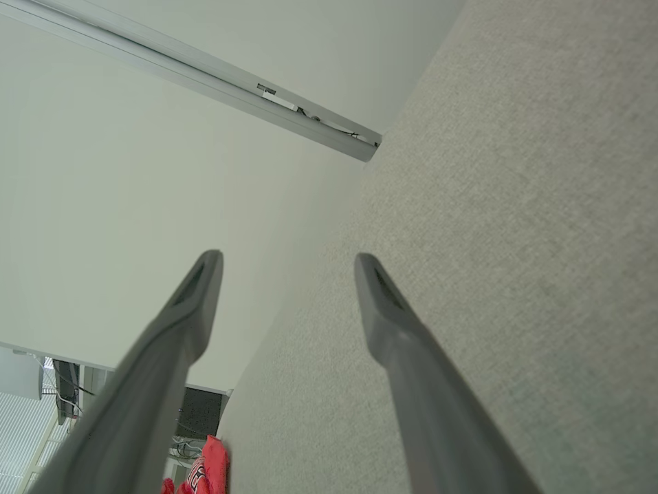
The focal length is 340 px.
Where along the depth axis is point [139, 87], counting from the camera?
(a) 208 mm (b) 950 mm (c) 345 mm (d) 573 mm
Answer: d
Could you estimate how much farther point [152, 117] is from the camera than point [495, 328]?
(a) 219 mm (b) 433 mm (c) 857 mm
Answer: b
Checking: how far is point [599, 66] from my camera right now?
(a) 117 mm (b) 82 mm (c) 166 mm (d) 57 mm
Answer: c
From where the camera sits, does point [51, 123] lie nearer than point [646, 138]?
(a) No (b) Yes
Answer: a
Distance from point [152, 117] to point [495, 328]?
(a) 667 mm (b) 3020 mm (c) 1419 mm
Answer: a
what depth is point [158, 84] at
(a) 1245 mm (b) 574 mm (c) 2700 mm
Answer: b
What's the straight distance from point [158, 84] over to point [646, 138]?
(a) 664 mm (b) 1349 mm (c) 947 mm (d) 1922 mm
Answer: a
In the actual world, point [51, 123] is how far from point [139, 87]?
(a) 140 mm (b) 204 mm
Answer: b
